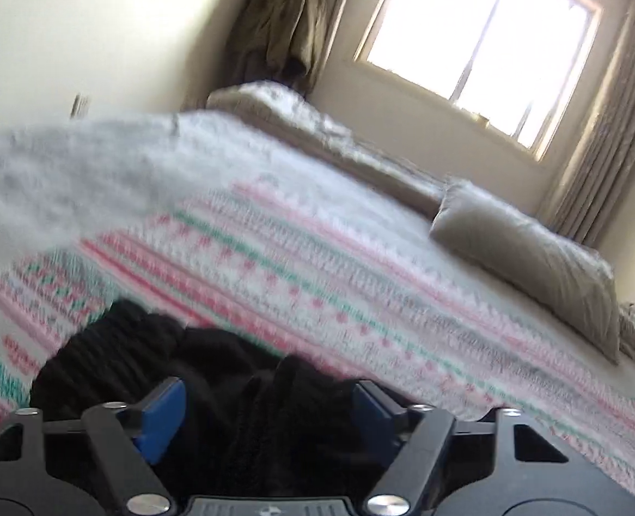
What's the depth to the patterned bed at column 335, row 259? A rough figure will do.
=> 554 mm
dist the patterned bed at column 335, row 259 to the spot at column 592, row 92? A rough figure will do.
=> 2558 mm
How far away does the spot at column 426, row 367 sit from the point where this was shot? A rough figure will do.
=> 410 mm
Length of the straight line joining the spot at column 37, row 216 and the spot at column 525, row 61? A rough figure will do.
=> 2702 mm
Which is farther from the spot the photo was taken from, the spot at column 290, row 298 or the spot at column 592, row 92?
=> The spot at column 592, row 92
